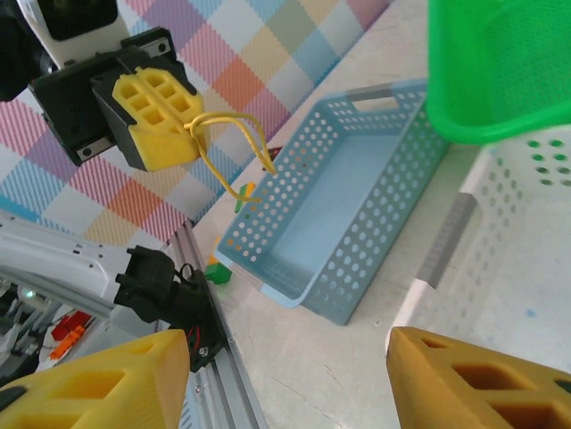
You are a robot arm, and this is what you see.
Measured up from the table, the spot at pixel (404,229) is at 0.0 centimetres.
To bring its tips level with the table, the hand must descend 24.9 centimetres.
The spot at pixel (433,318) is 6.0 centimetres above the table.
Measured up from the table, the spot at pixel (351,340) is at 0.0 centimetres.
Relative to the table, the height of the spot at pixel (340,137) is 1.6 centimetres.
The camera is 32.0 centimetres above the table.
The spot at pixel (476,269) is 3.7 centimetres above the table.
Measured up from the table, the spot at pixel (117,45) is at 32.3 centimetres.
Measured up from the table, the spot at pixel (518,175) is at 4.4 centimetres.
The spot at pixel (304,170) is 3.4 centimetres above the table.
